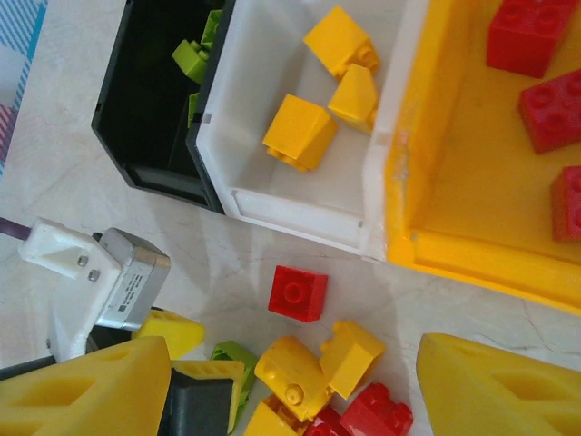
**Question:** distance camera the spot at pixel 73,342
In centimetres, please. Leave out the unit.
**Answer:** 17.2

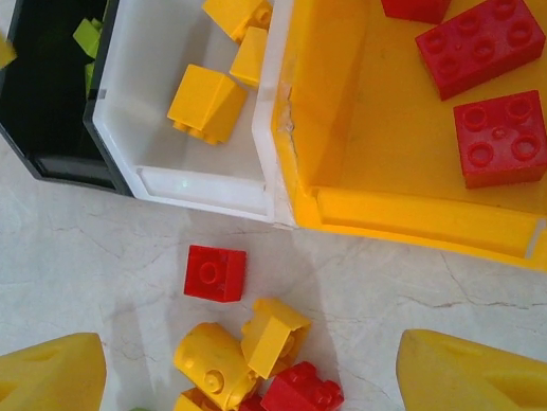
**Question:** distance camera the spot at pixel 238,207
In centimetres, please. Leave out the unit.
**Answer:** 23.6

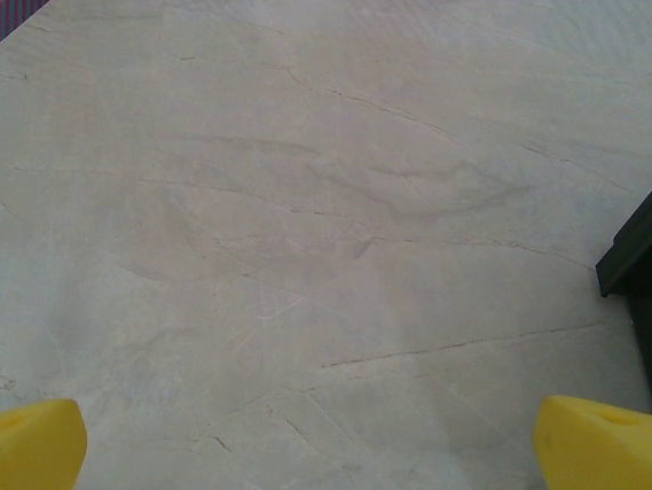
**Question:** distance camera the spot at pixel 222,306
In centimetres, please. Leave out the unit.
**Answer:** 16.6

